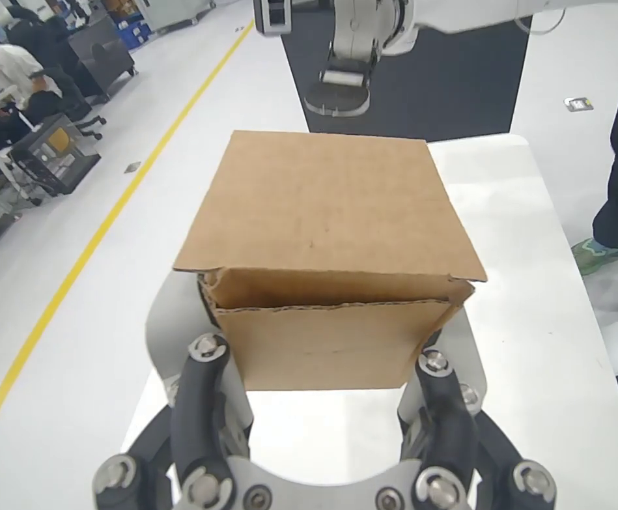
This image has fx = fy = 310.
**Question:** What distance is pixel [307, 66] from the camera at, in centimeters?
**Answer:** 107.4 cm

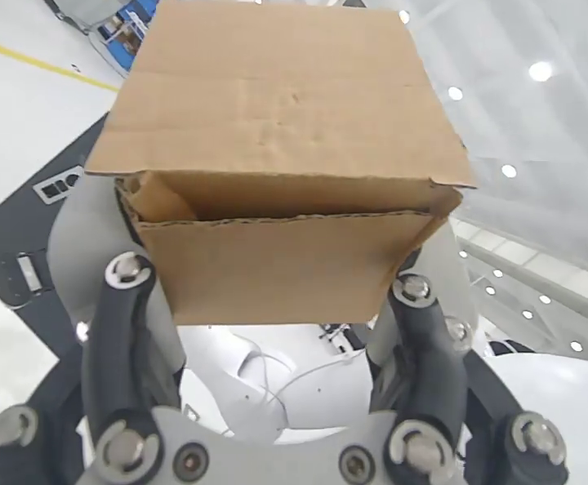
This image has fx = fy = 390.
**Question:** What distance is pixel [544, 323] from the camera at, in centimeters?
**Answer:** 749.9 cm

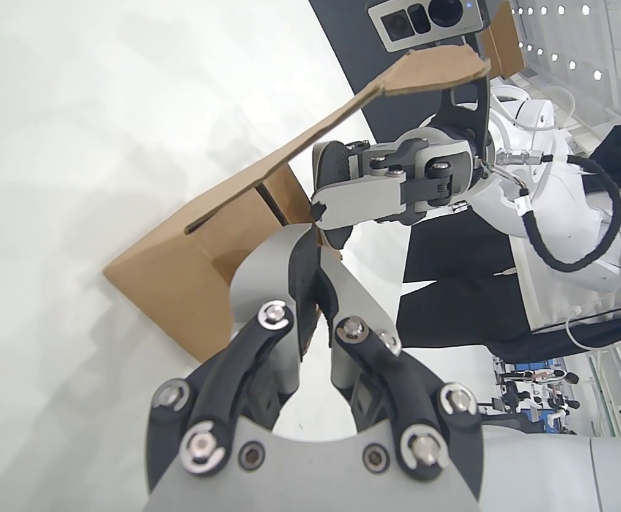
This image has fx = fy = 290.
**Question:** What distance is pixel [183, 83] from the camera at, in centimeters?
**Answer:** 22.0 cm

